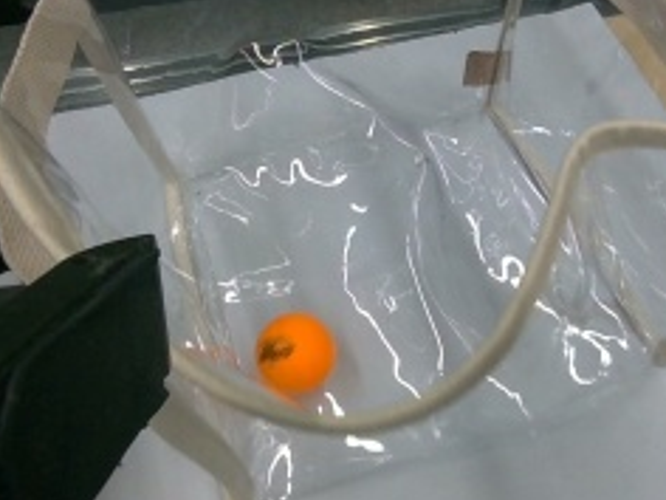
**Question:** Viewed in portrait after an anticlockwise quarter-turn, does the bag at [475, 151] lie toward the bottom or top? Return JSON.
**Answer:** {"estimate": "top"}

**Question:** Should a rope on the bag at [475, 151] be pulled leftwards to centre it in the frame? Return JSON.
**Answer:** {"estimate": "yes"}

